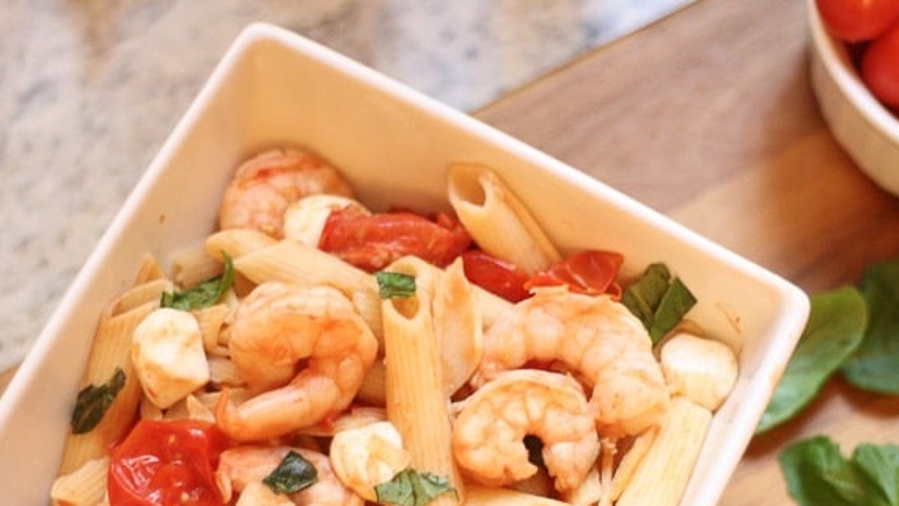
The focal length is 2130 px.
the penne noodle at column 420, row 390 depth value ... 40.4 cm
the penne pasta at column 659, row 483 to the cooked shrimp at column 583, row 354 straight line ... 2.9 cm
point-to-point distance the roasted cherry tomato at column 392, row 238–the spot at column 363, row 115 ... 2.6 cm
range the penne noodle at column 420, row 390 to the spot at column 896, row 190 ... 13.8 cm
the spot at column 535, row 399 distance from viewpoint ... 39.9 cm
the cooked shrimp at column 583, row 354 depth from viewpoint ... 40.9 cm
